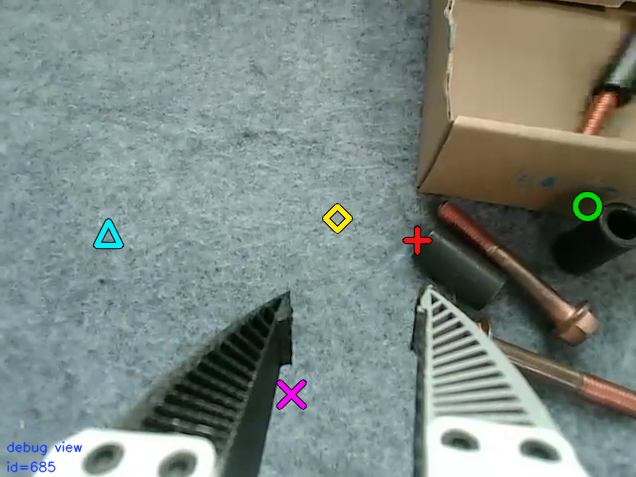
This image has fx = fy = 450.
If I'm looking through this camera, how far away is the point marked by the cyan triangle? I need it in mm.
192
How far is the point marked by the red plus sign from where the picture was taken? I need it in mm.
192
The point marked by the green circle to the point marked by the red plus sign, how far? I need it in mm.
69
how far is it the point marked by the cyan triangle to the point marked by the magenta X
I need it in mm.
102
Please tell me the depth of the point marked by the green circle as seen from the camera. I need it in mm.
184
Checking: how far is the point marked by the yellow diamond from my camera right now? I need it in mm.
195
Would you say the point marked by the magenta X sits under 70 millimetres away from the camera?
No.
